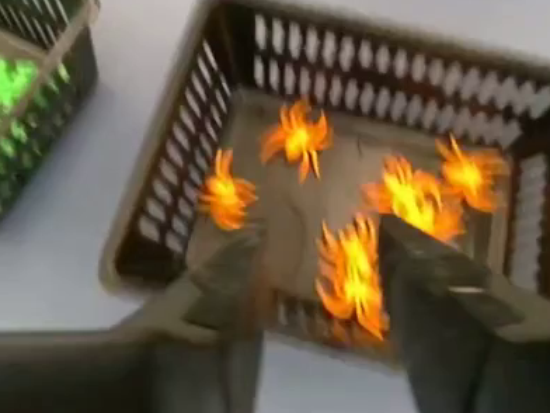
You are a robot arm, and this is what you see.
Prompt: What's the depth of the orange trinket at (351,264) in this frame? Roughly is fine. Reply in plain English.
Response: Close to 183 millimetres.

Prompt: Where do I need to move, side to side and up and down, to be pointing at the orange trinket at (351,264)? Roughly is fine. Reply in plain English.
Response: 19 millimetres right and 45 millimetres down in the end effector's frame.

